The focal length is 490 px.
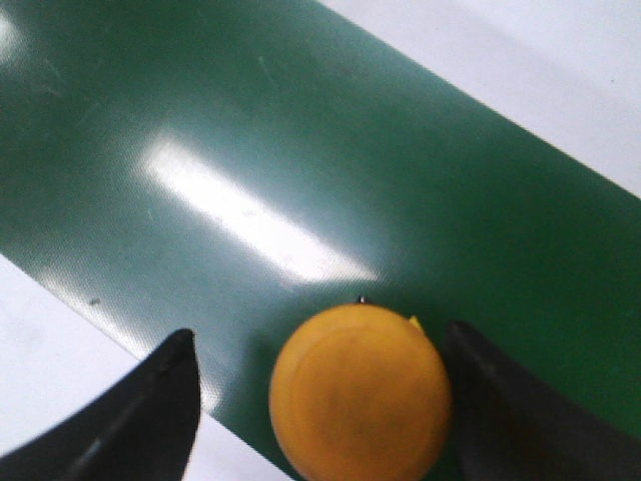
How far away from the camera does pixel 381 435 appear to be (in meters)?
0.112

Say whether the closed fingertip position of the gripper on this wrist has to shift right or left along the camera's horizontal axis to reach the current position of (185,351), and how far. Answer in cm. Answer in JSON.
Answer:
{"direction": "left", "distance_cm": 3.0}

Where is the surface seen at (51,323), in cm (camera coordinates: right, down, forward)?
(-14.1, 5.0, 26.3)

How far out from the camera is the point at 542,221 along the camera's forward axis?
176 mm

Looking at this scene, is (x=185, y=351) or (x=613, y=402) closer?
(x=185, y=351)

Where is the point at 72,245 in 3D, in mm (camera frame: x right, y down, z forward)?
(-93, 6, 188)

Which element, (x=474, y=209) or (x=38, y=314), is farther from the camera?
(x=38, y=314)

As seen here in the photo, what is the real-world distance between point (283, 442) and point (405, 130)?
11.7cm

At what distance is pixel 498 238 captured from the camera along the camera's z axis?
177 millimetres

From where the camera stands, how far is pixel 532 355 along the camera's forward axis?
17.1 centimetres

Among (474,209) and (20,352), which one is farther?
(20,352)

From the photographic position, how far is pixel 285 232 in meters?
0.182

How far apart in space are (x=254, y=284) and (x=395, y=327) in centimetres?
7.4

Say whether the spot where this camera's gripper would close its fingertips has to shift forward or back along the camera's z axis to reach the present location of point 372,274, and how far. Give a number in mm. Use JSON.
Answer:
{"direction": "forward", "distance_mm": 62}

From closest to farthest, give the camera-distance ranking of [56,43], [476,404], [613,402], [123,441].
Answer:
[123,441]
[476,404]
[613,402]
[56,43]

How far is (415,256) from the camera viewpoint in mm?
178

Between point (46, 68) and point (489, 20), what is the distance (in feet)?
0.707

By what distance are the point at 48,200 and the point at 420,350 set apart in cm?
15.5

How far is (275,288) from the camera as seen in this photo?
18.0 cm

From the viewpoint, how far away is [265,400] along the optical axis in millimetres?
175

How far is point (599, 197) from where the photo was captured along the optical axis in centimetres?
17.6

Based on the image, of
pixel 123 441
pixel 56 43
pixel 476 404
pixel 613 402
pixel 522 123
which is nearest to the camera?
pixel 123 441

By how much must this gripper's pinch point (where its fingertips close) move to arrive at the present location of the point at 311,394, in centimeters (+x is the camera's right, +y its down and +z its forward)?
(-0.4, 0.7, -0.1)

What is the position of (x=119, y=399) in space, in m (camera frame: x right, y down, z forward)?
(-0.033, 0.028, 0.083)

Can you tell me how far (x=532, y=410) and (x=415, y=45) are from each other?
0.225 m

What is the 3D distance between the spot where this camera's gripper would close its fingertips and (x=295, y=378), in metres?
0.009

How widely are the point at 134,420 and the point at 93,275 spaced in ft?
0.401
